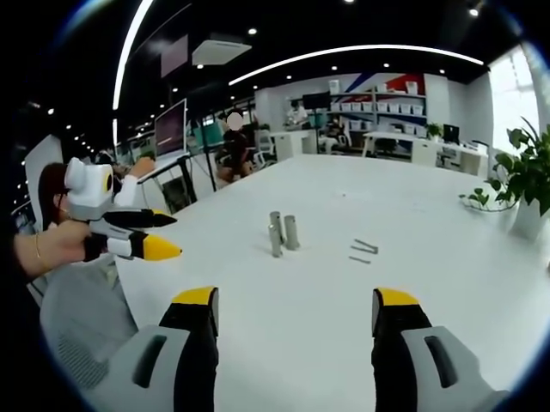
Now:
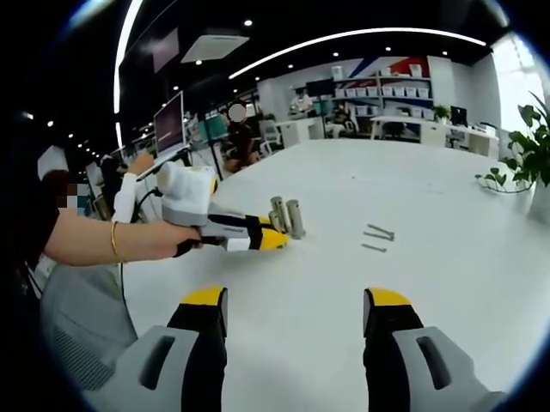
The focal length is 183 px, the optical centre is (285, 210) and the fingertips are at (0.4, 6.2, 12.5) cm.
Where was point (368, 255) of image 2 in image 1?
[354, 267]
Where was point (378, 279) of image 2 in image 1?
[363, 287]
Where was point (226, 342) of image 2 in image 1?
[218, 341]
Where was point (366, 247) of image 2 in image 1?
[353, 259]
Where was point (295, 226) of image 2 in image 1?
[290, 238]
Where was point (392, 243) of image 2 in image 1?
[375, 256]
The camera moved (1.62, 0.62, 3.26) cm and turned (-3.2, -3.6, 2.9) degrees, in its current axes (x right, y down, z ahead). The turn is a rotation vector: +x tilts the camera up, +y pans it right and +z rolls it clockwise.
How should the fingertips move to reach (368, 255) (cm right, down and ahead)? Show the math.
Match in image 1: (354, 267)
Lens distortion: small
Without the rotation = (354, 267) rotated by (3.2, 3.6, -2.9) degrees = (369, 253)
Disparity in y = 253 - 255 = -2 px, too small to triangulate
Depth by eye ≈ 23.9 cm
Right of the camera ≈ 11.8 cm
Down from the camera ≈ 6.6 cm
From the fingertips = (right, down, depth) - fingertips = (11.8, 6.6, 23.9) - (0.4, 6.2, 12.5) = (11.4, 0.4, 11.4) cm
Would the fingertips close on that exact spot? no
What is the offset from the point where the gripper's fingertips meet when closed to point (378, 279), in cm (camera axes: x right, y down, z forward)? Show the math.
Match in image 1: (363, 287)
Lens distortion: too large to triangulate
Depth by eye ≈ 20.0 cm
Right of the camera ≈ 11.8 cm
Down from the camera ≈ 8.9 cm
From the fingertips = (right, down, depth) - fingertips = (11.8, 8.9, 20.0) - (0.4, 6.2, 12.5) = (11.4, 2.7, 7.5) cm
Would the fingertips close on that exact spot? no
